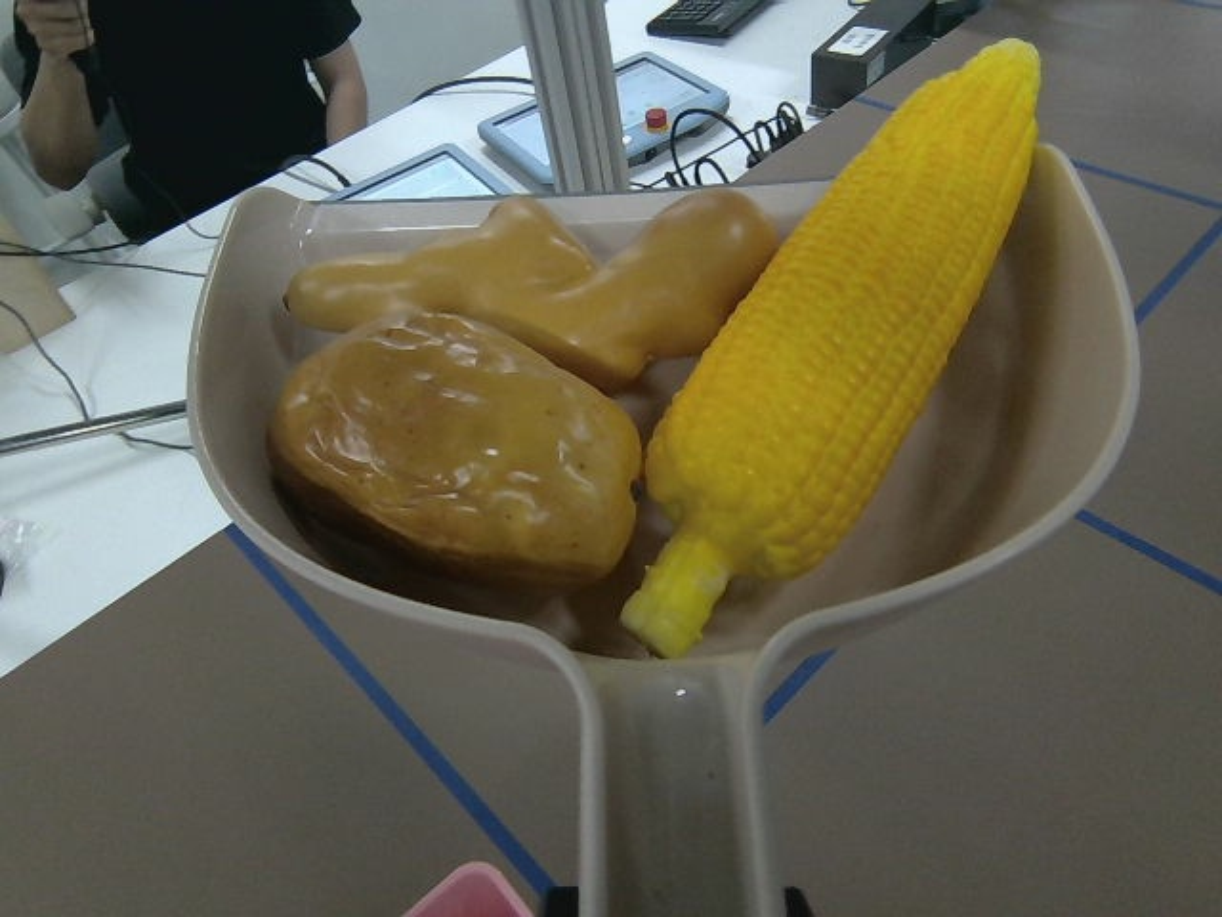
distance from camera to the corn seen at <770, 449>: 7 inches
